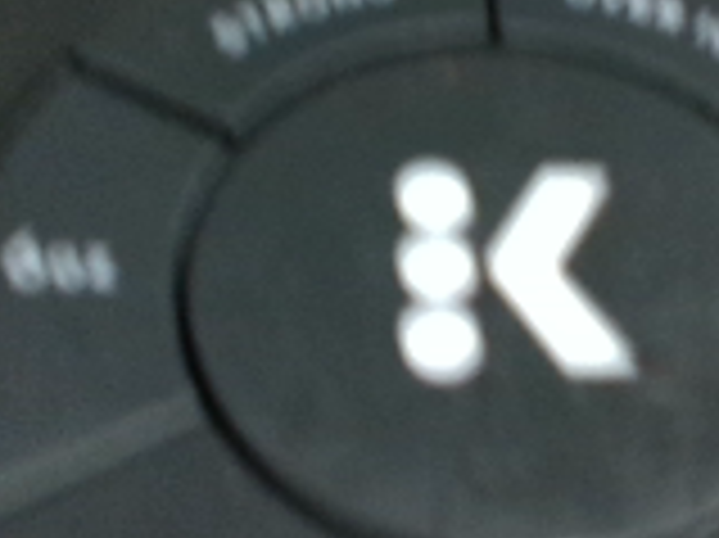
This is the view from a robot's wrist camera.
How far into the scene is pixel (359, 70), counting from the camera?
0.09 m

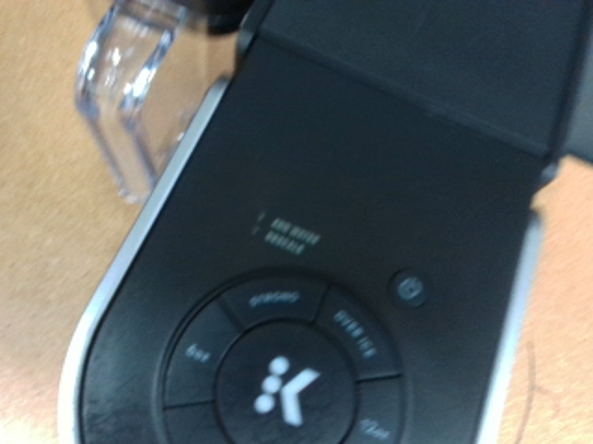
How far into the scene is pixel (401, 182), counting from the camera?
0.19 m

